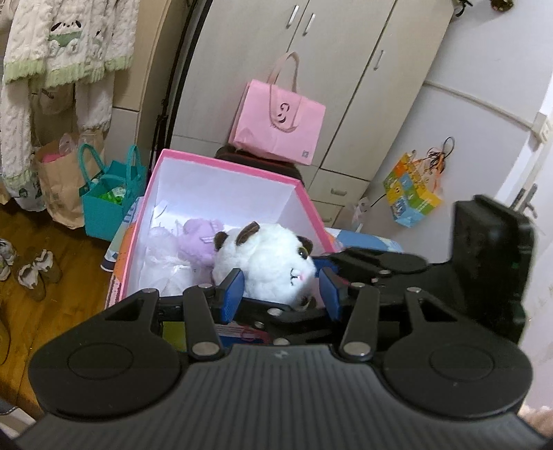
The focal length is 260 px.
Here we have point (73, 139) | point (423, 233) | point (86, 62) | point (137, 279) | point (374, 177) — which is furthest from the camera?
point (374, 177)

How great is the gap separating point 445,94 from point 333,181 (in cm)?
74.9

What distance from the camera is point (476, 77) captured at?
0.760 m

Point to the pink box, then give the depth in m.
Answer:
[221, 166], 0.344 m

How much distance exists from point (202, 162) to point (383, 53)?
103.6 centimetres

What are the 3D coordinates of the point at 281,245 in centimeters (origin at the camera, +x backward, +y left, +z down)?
(-15.7, -0.1, 1.9)

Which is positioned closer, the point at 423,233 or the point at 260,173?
the point at 260,173

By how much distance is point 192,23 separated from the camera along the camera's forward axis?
84.1 cm

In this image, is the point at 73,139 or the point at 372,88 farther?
the point at 372,88

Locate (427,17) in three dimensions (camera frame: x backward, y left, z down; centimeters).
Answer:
(-80.4, -71.1, -94.4)

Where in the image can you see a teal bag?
(110, 197)

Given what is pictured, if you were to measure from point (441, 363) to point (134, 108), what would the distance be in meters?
1.230

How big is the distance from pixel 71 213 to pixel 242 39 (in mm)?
933

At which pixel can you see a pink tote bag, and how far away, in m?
(280,125), 0.926 m

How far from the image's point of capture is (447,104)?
930mm

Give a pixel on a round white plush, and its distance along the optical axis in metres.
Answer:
(266, 258), 0.152 metres

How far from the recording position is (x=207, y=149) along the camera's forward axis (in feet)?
3.415

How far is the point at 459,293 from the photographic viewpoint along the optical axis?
13.2cm

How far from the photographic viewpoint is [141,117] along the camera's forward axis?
3.237 feet

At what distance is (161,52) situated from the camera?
34.24 inches

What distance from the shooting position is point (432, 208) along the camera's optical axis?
92.7 centimetres

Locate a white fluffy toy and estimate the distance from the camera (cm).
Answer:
(166, 256), 25.1 cm
